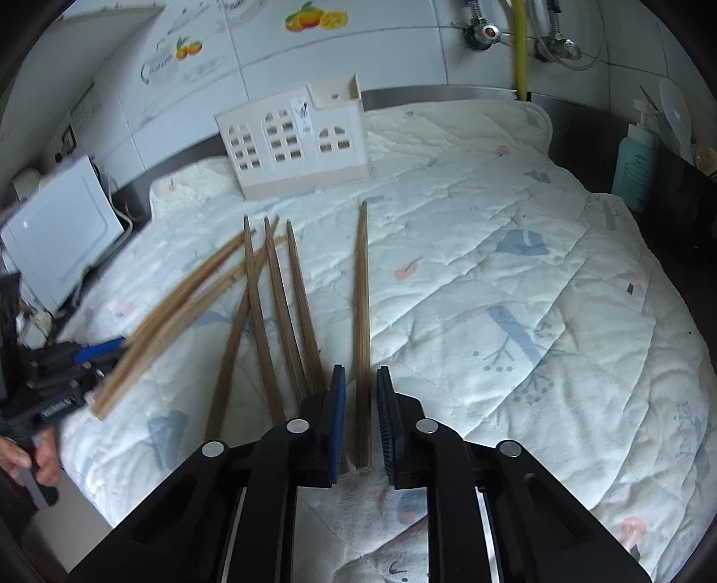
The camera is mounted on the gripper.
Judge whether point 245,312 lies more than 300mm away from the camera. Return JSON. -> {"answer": false}
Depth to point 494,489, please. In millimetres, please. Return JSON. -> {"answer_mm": 56}
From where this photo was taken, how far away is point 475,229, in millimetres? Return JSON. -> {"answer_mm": 206}
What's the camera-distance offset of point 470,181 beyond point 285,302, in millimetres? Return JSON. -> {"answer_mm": 95}
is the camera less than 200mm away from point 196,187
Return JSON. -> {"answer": false}
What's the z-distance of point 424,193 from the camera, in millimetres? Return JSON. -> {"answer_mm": 269}
